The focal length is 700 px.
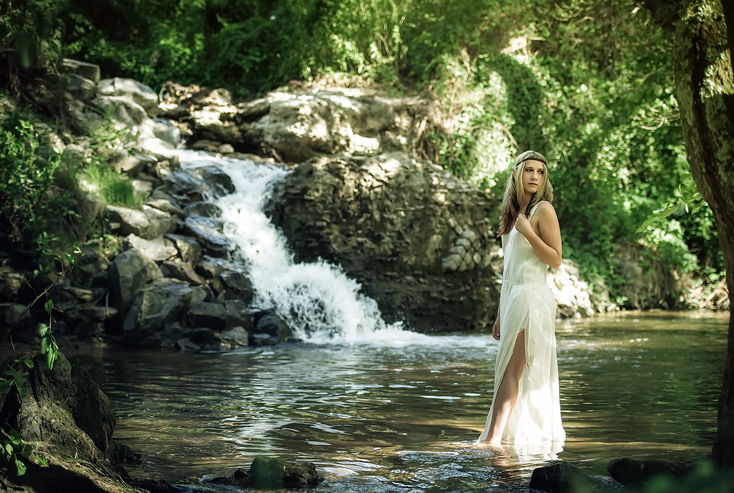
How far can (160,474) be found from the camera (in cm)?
368

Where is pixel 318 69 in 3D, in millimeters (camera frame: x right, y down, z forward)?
(-1379, -5012, 19797)

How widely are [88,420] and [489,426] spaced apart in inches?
94.5

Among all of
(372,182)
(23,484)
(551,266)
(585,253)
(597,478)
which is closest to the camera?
(23,484)

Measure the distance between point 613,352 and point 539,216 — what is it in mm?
6001

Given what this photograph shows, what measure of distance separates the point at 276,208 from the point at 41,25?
11.6 m

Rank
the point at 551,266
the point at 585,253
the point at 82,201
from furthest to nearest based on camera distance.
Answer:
the point at 585,253, the point at 82,201, the point at 551,266

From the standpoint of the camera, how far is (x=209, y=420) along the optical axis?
538cm

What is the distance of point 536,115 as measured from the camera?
18.7 meters

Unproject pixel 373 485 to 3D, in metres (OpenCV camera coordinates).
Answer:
(0.03, 1.23, 3.60)

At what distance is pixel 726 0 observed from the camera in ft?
10.4

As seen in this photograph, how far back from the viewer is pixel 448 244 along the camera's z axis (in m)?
14.2

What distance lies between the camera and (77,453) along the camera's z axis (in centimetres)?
322

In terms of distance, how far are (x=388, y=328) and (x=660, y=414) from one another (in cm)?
721

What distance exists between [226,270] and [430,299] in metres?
3.92

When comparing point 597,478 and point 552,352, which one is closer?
point 597,478

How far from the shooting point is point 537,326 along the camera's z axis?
449 centimetres

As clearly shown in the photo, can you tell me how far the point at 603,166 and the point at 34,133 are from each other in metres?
13.2

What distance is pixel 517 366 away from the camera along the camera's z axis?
4527 mm

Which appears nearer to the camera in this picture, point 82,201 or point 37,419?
point 37,419

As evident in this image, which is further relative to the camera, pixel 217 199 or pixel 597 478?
pixel 217 199

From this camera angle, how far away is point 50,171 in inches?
436

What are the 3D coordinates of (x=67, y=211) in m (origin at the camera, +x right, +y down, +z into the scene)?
(-4.68, -0.55, 10.91)
